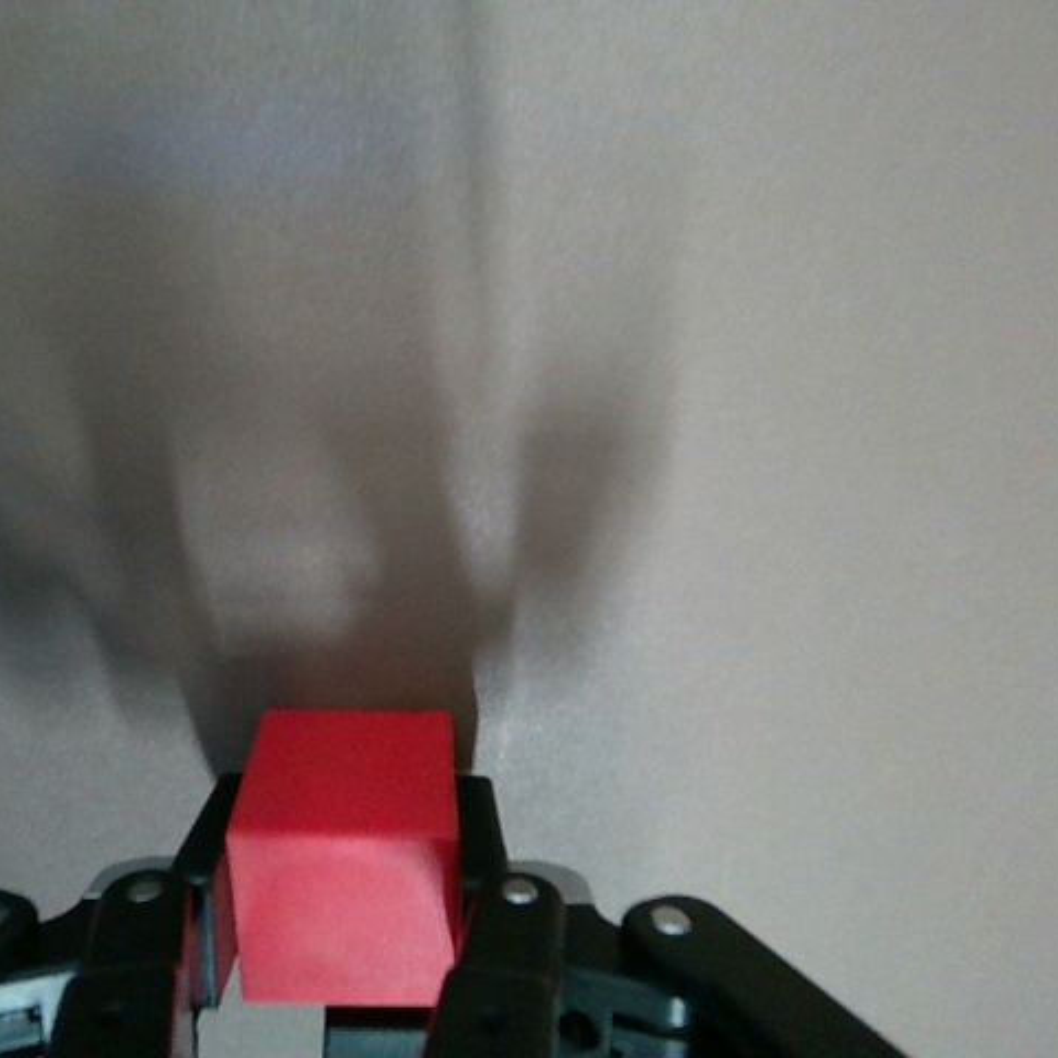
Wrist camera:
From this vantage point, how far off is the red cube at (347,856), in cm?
12.5 cm
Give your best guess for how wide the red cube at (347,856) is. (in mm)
34 mm
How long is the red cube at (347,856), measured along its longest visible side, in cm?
4.8 cm
